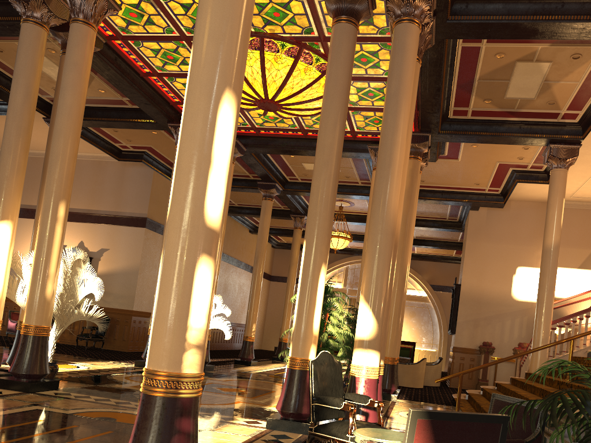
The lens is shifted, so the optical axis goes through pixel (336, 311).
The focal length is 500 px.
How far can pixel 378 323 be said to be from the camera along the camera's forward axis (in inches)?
246

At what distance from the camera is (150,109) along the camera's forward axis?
37.6 feet

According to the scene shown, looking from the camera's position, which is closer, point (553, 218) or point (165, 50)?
point (165, 50)

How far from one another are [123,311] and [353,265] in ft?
49.2

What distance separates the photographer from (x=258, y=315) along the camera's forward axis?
92.1 ft

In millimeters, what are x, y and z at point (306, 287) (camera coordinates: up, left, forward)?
(298, 372, 6404)

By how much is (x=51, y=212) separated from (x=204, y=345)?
17.7 ft

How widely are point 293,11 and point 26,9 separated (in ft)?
12.9

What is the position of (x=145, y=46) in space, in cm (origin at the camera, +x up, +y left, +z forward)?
(491, 358, 932)

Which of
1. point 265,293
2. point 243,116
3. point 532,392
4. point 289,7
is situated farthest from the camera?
point 265,293

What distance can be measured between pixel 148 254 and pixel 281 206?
5929mm

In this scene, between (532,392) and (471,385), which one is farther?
(471,385)

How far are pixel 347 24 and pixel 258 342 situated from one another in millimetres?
23097

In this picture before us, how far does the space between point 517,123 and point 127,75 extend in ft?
26.7

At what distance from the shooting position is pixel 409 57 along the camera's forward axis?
641 centimetres

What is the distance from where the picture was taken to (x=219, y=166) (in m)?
3.11

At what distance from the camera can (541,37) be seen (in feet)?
24.0

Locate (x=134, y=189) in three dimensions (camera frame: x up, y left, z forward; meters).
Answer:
(3.94, 6.57, 16.29)

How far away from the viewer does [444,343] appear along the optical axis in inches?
1071

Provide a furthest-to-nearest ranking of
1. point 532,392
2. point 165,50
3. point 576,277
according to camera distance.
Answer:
point 576,277
point 165,50
point 532,392

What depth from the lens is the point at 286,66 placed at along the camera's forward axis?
884 centimetres

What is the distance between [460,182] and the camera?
15.0 metres
